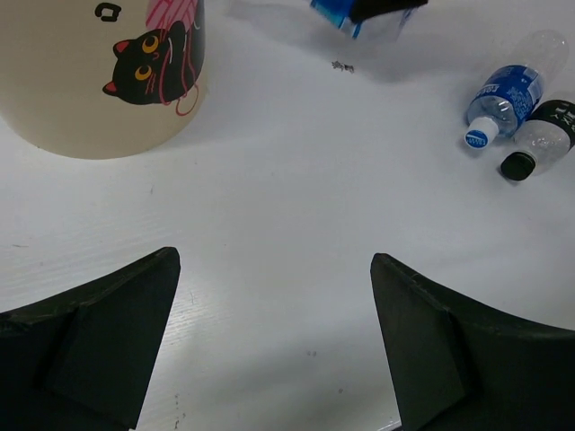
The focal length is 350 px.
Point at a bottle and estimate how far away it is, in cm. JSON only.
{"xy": [509, 94], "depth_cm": 39.4}
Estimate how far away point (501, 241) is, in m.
0.396
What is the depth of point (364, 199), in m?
0.376
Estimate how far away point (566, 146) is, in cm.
40.0
